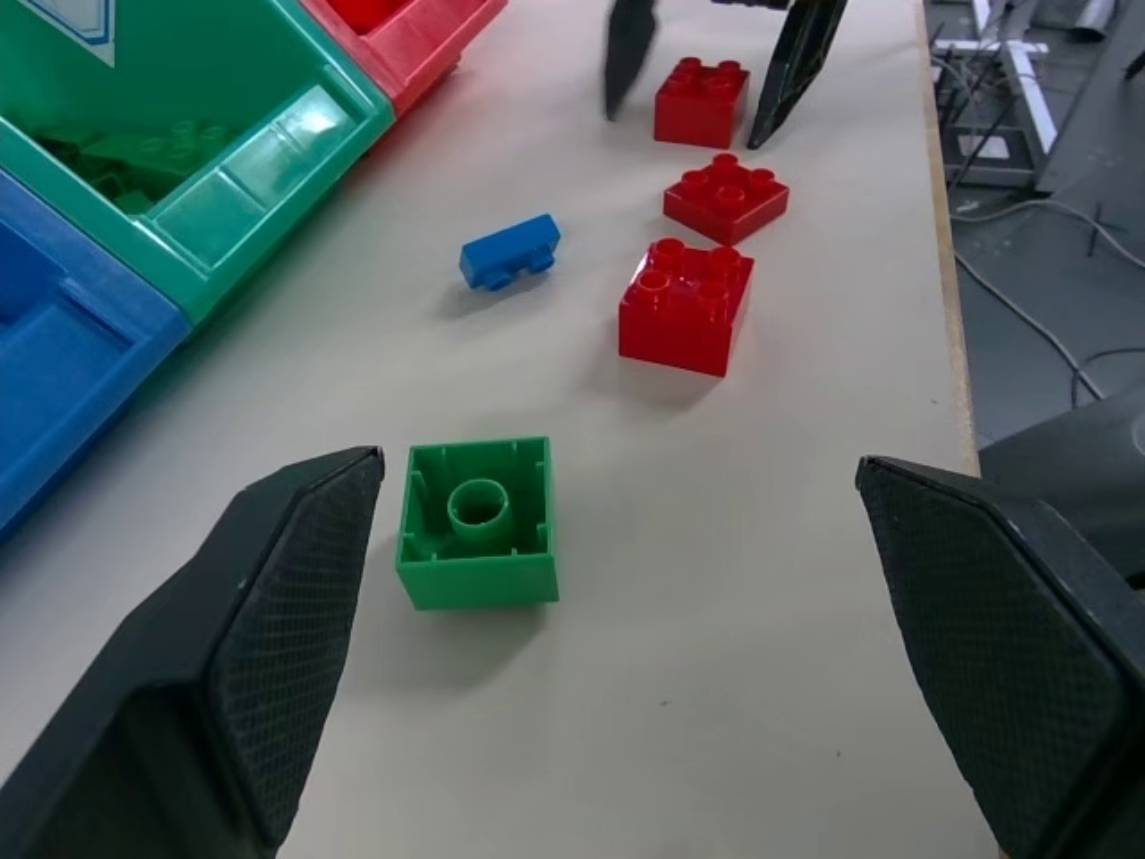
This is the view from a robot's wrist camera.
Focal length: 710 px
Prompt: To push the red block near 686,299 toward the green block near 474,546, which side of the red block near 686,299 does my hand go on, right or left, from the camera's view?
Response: Right

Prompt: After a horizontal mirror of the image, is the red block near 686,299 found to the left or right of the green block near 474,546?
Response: Left

